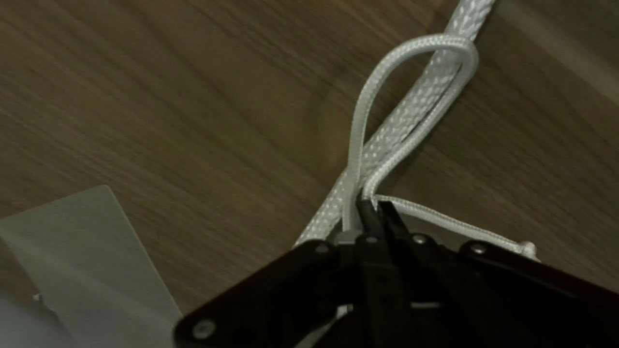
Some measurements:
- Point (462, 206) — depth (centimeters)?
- 19.1 cm.
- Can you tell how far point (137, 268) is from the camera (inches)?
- 9.3 in.
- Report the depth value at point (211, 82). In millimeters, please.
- 184 mm.
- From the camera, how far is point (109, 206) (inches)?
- 8.7 in.
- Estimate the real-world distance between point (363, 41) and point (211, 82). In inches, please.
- 3.1 in.
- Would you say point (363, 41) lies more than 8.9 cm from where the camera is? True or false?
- True.
